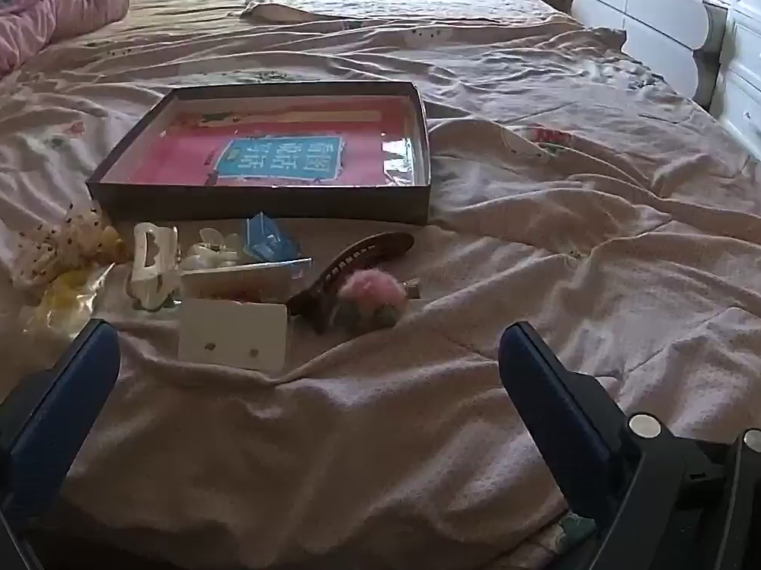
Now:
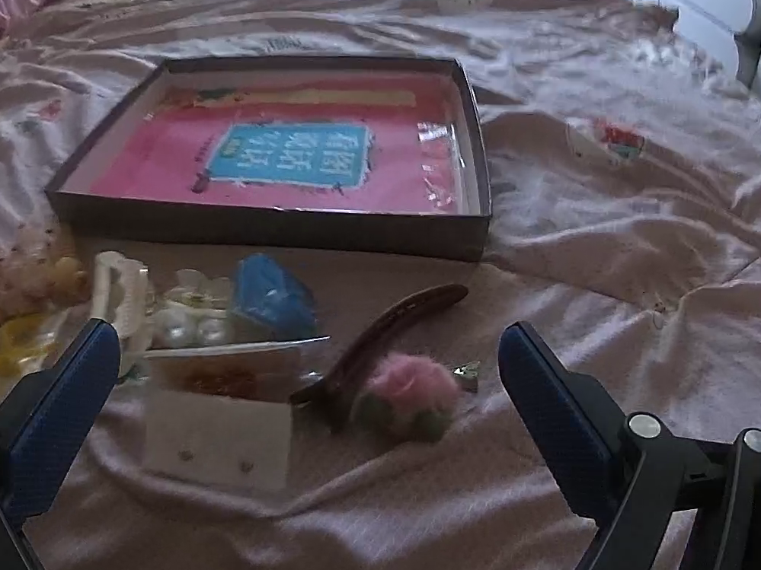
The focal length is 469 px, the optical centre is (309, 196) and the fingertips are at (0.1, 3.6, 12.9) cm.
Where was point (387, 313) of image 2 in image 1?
[353, 248]
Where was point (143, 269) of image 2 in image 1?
[174, 229]
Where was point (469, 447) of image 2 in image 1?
[416, 334]
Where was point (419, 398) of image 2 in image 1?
[376, 296]
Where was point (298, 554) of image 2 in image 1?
[293, 408]
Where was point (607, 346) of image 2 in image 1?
[524, 276]
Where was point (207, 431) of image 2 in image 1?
[225, 328]
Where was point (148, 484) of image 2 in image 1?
[182, 366]
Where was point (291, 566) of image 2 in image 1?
[288, 419]
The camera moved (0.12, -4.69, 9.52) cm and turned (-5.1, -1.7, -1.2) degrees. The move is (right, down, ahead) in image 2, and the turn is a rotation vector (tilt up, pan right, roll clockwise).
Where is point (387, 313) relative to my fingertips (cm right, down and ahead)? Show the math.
Same point in image 1: (353, 248)
Lens distortion: small
Corrected for the turn = (353, 248) rotated by (5.1, 1.7, 1.2) degrees = (366, 207)
Shift in y = 207 − 313 = -106 px
Pixels from centre = 207 − 196 = 11 px
Depth = (focal length × move down − pixels from centre × move ahead) ÷ shift = (469 × (-4.69) − 11 × 9.52) ÷ (-106) = (-2199.61 − 104.72) ÷ (-106) = -2304.33 ÷ (-106) = 21.7 cm
Right of the camera ≈ 3.7 cm
Down from the camera ≈ 5.6 cm
Offset = (right, down, depth) − fingertips = (3.7, 5.6, 21.7) − (0.1, 3.6, 12.9) = (3.6, 2.0, 8.8) cm
Between the fingers? no
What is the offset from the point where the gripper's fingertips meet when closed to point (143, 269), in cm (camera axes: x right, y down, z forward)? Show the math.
Same point in image 1: (174, 229)
Lens distortion: small
Corrected for the turn = (174, 229) rotated by (5.1, 1.7, 1.2) degrees = (189, 184)
Shift in y = 184 − 269 = -85 px
Pixels from centre = 184 − 196 = -12 px
Depth = (focal length × move down − pixels from centre × move ahead) ÷ shift = (469 × (-4.69) − (-12) × 9.52) ÷ (-85) = (-2199.61 − (-114.24)) ÷ (-85) = -2085.37 ÷ (-85) = 24.5 cm
Right of the camera ≈ -9.2 cm
Down from the camera ≈ 4.0 cm
Offset = (right, down, depth) − fingertips = (-9.2, 4.0, 24.5) − (0.1, 3.6, 12.9) = (-9.3, 0.4, 11.6) cm
Between the fingers? no
